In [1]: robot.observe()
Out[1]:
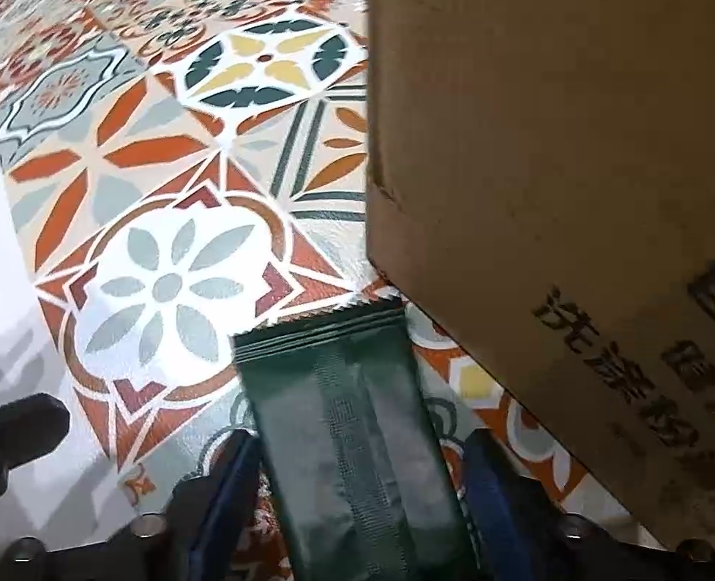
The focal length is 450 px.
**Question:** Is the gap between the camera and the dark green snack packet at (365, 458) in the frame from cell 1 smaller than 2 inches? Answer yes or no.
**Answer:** no

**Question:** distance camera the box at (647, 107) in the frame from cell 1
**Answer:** It's about 1.6 inches away.

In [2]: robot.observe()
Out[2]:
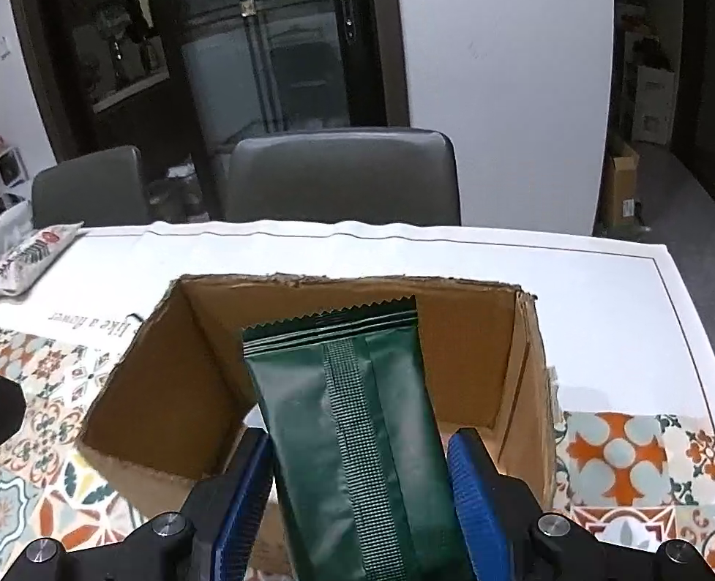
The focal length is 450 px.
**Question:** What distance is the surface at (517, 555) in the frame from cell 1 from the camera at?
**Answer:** 2.8 inches from the camera.

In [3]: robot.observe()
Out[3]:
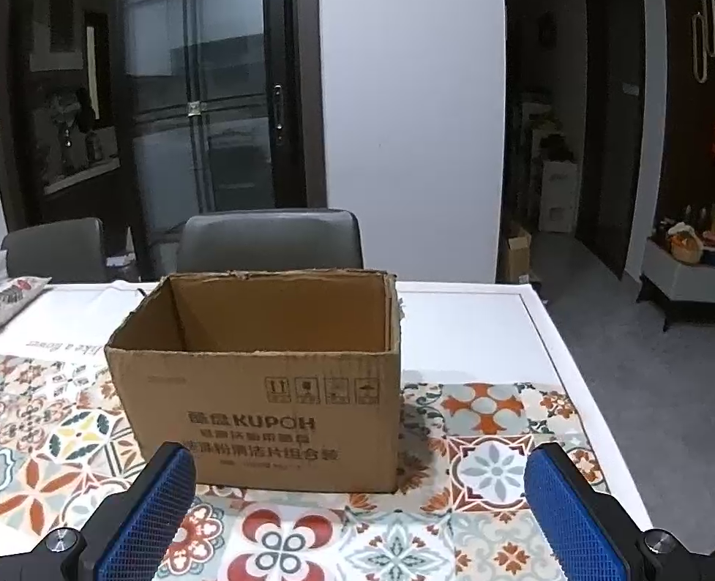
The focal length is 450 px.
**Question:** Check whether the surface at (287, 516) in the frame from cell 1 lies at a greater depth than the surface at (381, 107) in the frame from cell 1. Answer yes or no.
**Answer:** yes

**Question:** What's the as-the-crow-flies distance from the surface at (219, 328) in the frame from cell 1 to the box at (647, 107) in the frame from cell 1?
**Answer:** About 5.1 inches.

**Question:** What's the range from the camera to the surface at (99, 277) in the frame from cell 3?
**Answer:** 37.0 inches.

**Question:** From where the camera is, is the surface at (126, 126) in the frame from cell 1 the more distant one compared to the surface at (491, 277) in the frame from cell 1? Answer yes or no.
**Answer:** yes

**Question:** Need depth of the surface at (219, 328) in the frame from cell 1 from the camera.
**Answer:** Estimated at 5.5 inches.

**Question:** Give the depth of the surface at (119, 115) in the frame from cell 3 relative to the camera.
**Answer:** Roughly 60.8 inches.

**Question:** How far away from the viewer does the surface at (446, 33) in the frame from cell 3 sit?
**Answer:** The surface at (446, 33) in the frame from cell 3 sits about 49.1 inches away.

